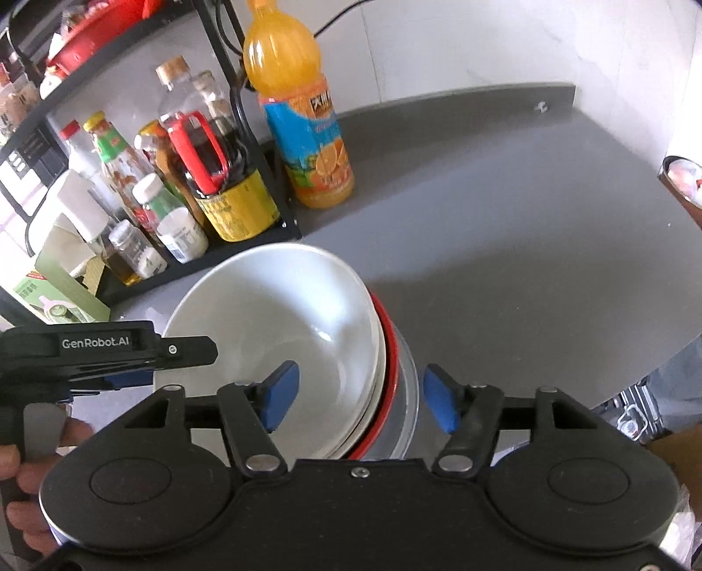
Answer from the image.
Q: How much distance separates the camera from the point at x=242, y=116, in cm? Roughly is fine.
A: approx. 27 cm
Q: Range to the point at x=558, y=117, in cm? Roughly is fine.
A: approx. 49 cm
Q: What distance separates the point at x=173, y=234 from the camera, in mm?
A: approx. 380 mm
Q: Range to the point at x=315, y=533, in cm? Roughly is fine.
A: approx. 4 cm
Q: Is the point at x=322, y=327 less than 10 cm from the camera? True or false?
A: false
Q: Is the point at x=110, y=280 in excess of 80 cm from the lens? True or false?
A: false
